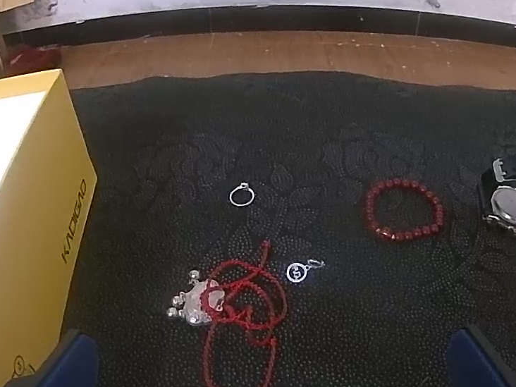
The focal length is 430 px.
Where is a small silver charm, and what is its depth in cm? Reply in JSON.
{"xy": [189, 309], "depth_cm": 26.4}
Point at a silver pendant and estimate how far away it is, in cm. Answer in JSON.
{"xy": [295, 271], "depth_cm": 28.3}
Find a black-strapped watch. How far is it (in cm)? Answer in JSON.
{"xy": [514, 204], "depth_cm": 30.1}
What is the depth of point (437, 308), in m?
0.26
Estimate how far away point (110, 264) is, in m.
0.29
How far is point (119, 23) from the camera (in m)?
1.48
